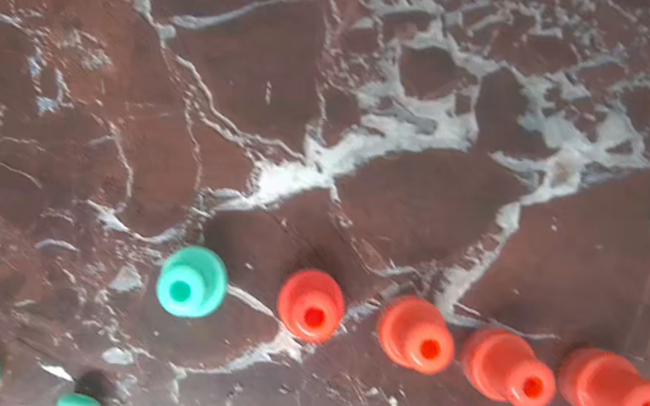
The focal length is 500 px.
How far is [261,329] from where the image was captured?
210 millimetres

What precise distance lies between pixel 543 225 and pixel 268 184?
11.7 cm

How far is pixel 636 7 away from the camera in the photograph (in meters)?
0.23

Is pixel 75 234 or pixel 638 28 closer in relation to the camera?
pixel 75 234

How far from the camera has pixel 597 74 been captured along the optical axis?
8.84 inches

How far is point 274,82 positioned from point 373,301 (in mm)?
95

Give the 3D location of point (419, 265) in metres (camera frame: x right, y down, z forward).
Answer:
(0.039, 0.026, 0.216)

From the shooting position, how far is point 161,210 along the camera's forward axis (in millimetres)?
208

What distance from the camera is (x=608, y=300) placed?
0.22 metres

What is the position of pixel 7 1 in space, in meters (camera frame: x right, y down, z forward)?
(-0.131, -0.076, 0.206)

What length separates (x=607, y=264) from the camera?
223 mm

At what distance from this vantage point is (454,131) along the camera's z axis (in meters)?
0.22

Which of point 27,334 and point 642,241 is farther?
point 642,241

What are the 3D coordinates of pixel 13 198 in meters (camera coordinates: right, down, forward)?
(-0.133, -0.002, 0.203)

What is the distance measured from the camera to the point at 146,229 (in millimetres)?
207

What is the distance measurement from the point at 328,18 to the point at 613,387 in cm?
17.4

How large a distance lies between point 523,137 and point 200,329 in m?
0.15

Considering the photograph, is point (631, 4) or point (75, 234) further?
point (631, 4)

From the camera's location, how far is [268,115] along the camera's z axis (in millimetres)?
213

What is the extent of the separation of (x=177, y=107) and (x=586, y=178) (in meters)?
0.17

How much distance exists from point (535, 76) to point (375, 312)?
0.364 feet
